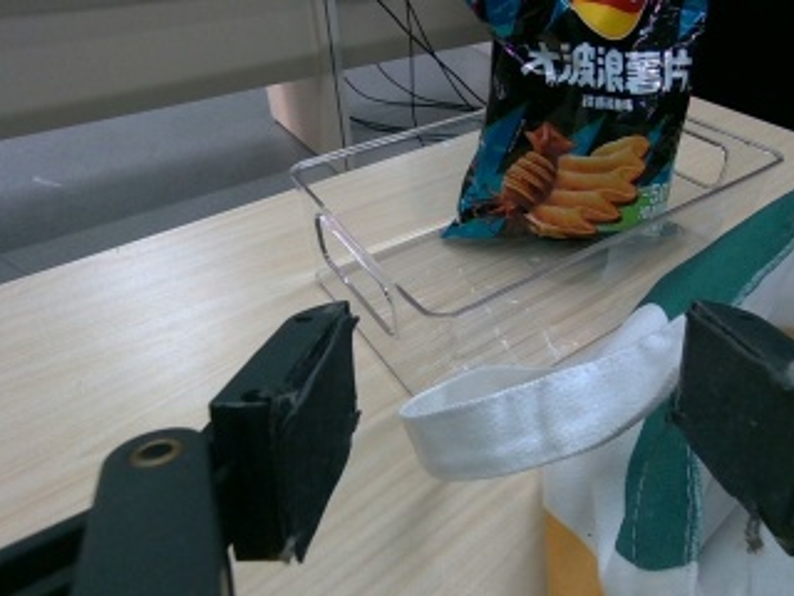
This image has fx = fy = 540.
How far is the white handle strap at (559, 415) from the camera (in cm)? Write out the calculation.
Real size ~ 2.6 cm
Edge pixels: (543, 369), (574, 456)
Size in pixels = sqrt((574 - 543)**2 + (456 - 369)**2) = 92 px
Distance = focal length * real size / size in pixels = 540 * 2.6 / 92 = 15.3 cm
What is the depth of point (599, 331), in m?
0.32
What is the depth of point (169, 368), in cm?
28.8
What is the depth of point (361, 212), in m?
0.38
